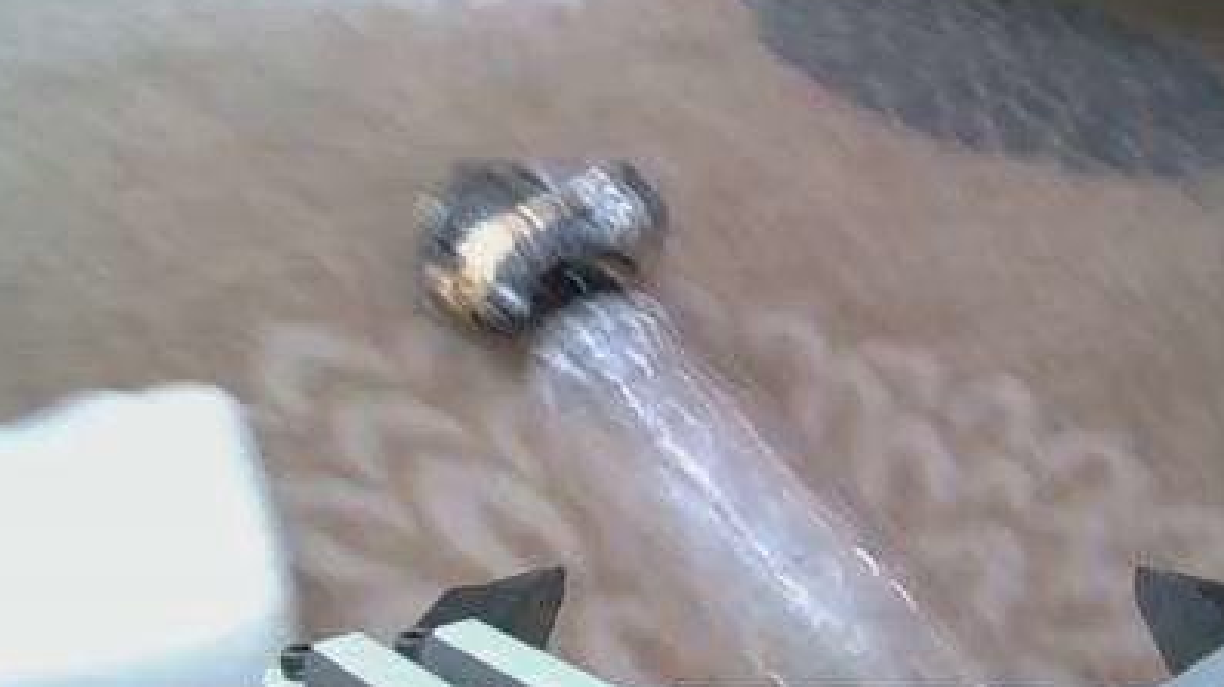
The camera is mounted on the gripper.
The width across the wrapper works out to 9.4 cm.
Of the pair the paper and the wrapper, the one farther out is the wrapper.
